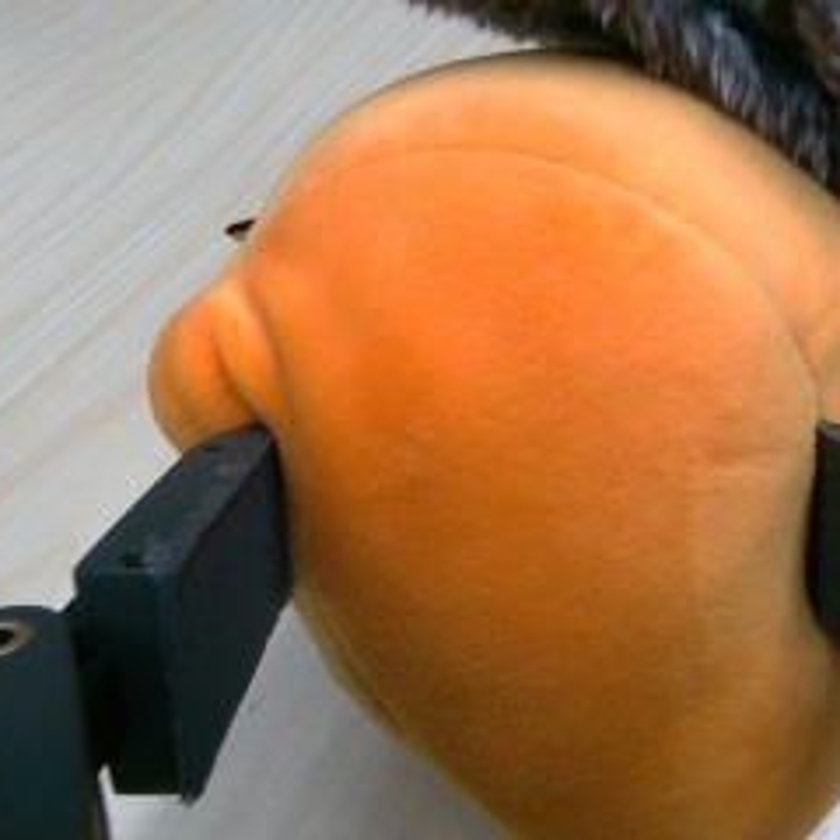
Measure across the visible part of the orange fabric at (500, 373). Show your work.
Physical span ≈ 8.3 cm
Edges: (280, 193), (827, 641)
Span in pixels = √((827 - 280)² + (641 - 193)²) = 707 px
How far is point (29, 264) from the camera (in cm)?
26.1
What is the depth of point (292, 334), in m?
0.09
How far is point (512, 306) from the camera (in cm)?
7.8
